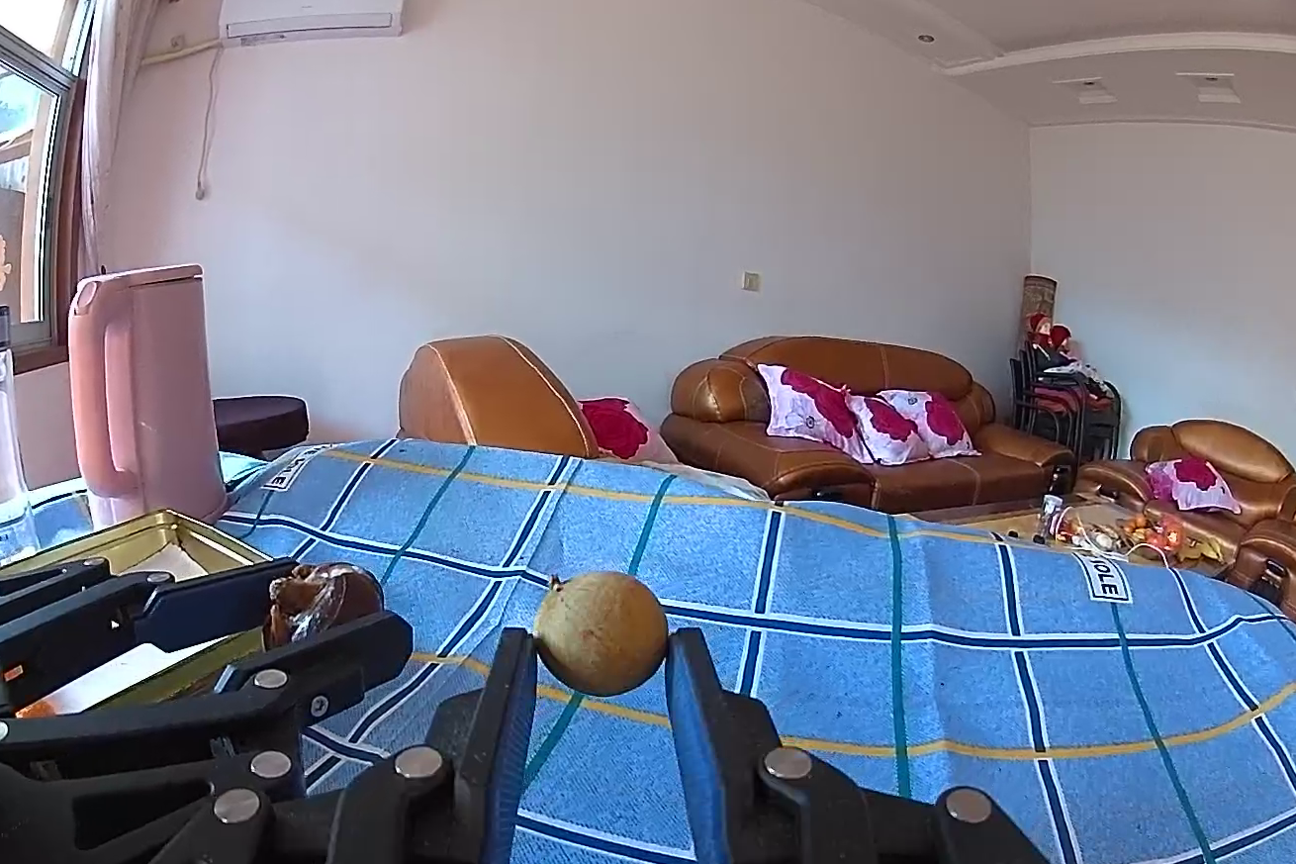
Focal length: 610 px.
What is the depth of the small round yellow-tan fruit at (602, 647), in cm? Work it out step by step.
True span ~ 2.5 cm
Opposite edges: (591, 571), (610, 695)
Span in pixels = sqrt((610 - 591)**2 + (695 - 571)**2) = 125 px
Distance = focal length * true span / span in pixels = 610 * 2.5 / 125 = 12.2 cm
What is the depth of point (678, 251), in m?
2.651
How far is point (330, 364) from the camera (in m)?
2.330
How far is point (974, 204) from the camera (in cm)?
311.1
